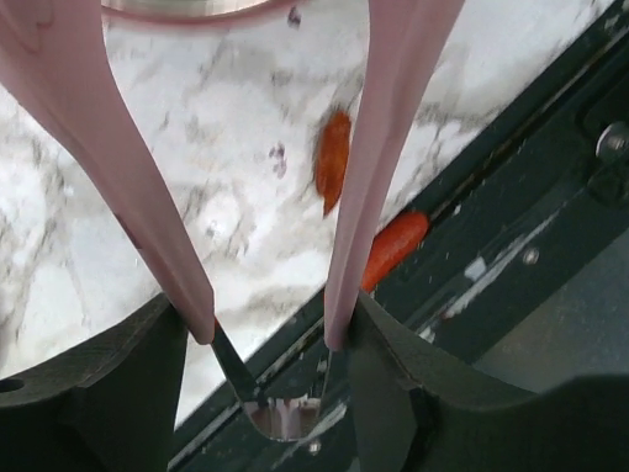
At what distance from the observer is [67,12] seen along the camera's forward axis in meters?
0.086

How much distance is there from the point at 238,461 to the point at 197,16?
357 mm

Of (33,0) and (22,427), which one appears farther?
(33,0)

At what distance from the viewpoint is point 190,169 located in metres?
0.303

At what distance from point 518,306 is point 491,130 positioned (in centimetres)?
15.1

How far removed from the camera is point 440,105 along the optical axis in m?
0.317

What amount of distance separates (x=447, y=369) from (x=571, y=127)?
316 mm

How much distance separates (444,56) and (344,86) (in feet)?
0.214

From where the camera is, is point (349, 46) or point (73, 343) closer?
point (349, 46)

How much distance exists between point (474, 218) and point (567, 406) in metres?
0.338

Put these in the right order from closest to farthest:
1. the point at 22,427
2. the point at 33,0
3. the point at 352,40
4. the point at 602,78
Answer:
the point at 22,427 → the point at 33,0 → the point at 352,40 → the point at 602,78

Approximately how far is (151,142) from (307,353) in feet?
0.660

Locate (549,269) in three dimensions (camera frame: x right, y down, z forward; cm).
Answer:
(18.4, 2.6, 38.7)

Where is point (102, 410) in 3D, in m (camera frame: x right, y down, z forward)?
(-0.034, 0.028, 0.075)

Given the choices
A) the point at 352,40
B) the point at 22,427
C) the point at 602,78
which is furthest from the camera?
the point at 602,78

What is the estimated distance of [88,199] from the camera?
29.8 centimetres

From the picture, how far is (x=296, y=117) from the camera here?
30.2cm

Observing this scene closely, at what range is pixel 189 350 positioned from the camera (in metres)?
0.361

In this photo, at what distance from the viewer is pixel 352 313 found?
0.129 meters

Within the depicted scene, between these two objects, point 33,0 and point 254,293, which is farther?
point 254,293

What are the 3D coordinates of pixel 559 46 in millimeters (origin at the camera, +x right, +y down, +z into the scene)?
(156, -122, 315)

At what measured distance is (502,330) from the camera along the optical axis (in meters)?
0.406

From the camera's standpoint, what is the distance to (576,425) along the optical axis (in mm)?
37
